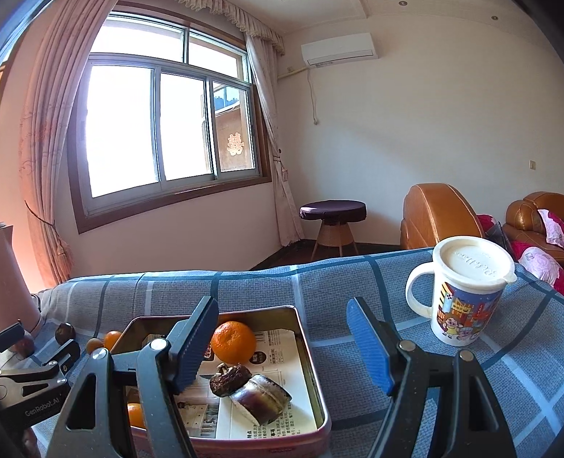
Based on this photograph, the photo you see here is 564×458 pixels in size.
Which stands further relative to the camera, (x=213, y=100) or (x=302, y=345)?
(x=213, y=100)

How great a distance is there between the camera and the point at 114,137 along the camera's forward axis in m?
0.972

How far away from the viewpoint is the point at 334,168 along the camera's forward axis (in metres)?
2.307

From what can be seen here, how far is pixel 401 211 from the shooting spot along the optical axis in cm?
210.2

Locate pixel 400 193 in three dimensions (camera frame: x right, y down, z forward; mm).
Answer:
(1221, -377, 2059)

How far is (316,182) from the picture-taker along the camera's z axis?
243.9 centimetres

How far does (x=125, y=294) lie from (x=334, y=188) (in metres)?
2.317

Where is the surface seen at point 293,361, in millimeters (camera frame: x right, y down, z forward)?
(12, 136, 201)

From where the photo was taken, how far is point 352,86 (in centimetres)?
194.1

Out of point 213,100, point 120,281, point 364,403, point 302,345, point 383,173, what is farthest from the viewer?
point 383,173

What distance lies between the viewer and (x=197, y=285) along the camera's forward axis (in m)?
0.275

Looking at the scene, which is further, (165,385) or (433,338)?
(433,338)

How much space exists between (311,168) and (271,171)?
17.88 inches

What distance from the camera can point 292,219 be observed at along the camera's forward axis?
2.421 meters

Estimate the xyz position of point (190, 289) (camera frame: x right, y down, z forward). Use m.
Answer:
(-0.121, 0.079, 0.271)

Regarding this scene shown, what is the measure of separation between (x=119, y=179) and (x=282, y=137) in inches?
73.12

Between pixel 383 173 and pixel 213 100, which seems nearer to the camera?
pixel 213 100

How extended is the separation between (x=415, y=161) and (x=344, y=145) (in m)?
0.775

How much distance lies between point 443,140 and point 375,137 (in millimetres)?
732

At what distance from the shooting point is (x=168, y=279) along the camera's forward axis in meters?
0.286

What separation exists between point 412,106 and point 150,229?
2506 millimetres

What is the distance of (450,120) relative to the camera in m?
1.564

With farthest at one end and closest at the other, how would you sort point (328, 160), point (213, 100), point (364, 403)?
1. point (328, 160)
2. point (213, 100)
3. point (364, 403)
